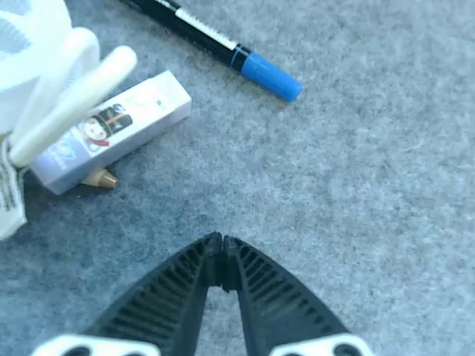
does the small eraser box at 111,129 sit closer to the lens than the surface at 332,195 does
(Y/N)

Y

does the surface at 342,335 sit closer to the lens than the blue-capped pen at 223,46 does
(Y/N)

Y

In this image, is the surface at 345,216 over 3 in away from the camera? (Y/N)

Y

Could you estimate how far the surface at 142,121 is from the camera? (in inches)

approximately 4.9 in

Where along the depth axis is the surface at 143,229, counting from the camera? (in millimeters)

approximately 136 mm

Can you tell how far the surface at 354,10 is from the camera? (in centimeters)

approximately 15.6 cm

